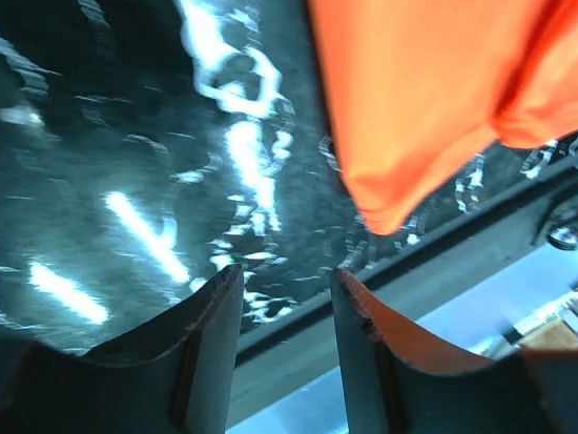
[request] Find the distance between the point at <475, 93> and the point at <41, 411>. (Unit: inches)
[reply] Measured point to point, the point at <475, 93> and the point at <41, 411> are 7.5 inches apart.
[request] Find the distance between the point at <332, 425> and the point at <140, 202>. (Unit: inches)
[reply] Measured point to point, the point at <332, 425> and the point at <140, 202> are 24.1 inches apart.
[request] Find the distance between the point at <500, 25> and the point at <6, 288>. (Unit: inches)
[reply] Measured point to point, the point at <500, 25> and the point at <6, 288> are 8.4 inches apart.
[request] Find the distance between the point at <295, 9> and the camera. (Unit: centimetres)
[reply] The point at <295, 9> appears at a camera distance of 12.5 centimetres.
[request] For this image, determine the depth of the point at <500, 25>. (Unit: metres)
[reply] The range from the camera to the point at <500, 25> is 0.157 metres.
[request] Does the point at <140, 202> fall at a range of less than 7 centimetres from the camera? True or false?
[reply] False
